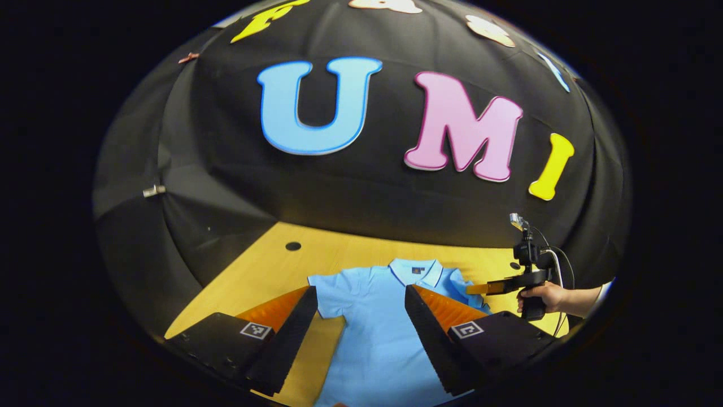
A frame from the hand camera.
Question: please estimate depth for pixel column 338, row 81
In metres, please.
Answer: 0.331 m

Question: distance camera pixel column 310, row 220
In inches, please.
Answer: 24.9 in

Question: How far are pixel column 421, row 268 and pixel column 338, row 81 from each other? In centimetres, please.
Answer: 64.2 cm

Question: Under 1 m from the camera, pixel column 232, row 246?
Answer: yes

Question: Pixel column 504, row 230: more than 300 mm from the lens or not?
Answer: yes

